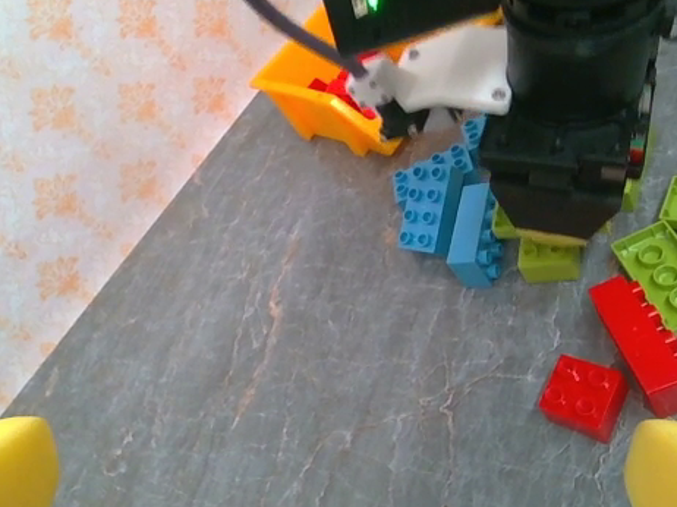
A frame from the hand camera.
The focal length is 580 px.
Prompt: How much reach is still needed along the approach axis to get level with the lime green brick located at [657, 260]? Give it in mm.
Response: 211

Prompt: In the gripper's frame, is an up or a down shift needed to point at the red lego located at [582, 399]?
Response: down

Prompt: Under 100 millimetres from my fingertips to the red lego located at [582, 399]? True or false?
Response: false

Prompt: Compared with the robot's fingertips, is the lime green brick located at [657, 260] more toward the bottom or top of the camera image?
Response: top

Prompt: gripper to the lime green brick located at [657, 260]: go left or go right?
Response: right

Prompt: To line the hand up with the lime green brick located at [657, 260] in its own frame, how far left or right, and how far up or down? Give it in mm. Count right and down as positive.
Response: (174, 80)

